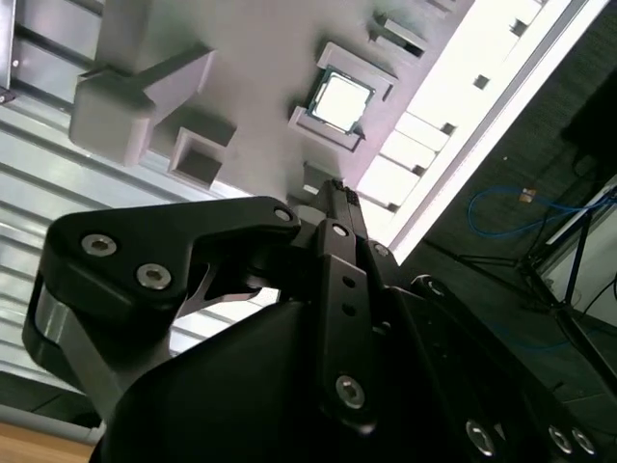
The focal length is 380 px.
Camera-to-point at (374, 427) range? (Unit: centimetres) Digits only. Answer: 6.2
Find which of the cpu seen at (342, 99) and the point at (470, 429) lies farther from the camera. Answer: cpu seen at (342, 99)
Which one's nearer, the point at (220, 231) or the point at (602, 108)? Answer: point at (220, 231)
What's the depth of the point at (235, 195) in this frame? (Unit: centimetres) Digits only. Answer: 33.6
please estimate depth for the point at (491, 53)
(Unit: centimetres) Digits only. Answer: 27.0
